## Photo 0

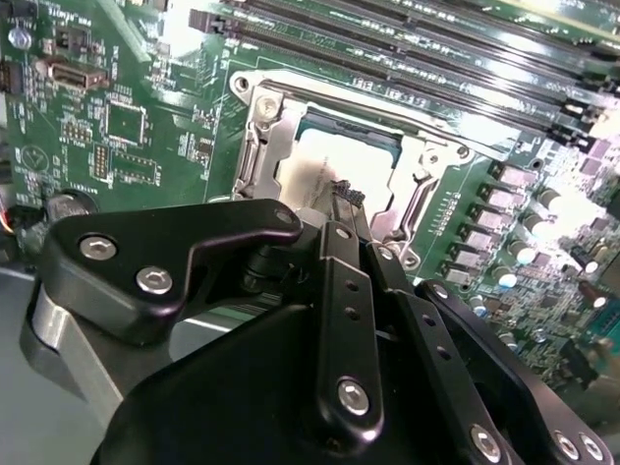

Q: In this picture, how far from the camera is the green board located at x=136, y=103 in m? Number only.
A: 0.160
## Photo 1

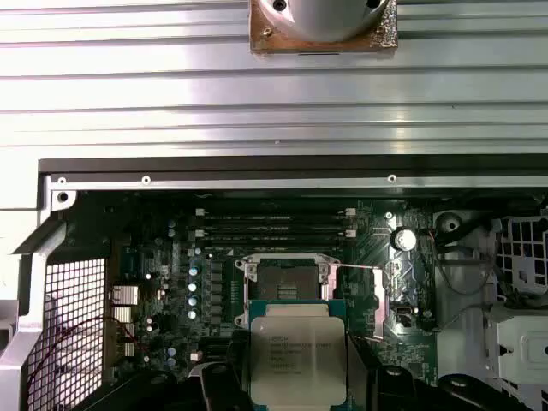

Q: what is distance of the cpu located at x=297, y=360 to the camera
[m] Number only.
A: 0.154
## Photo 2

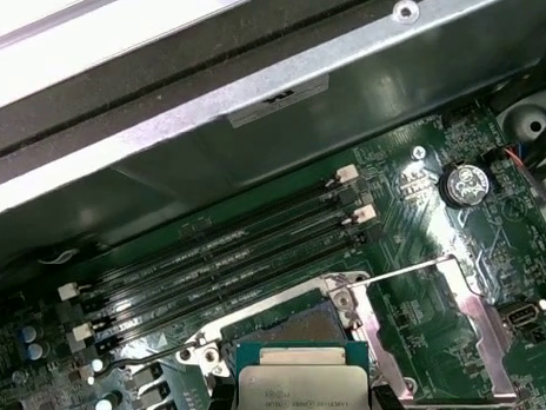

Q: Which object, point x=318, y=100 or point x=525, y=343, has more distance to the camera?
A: point x=525, y=343
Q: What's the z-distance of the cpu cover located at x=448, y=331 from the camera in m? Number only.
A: 0.227
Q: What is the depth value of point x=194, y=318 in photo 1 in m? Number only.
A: 0.333
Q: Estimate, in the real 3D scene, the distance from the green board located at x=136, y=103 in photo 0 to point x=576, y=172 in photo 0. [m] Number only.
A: 0.187
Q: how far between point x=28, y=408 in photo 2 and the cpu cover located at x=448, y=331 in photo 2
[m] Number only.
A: 0.212
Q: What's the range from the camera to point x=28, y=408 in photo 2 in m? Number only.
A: 0.229
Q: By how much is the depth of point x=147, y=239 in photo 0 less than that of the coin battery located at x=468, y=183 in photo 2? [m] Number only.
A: 0.146
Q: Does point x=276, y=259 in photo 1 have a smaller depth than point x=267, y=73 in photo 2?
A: No
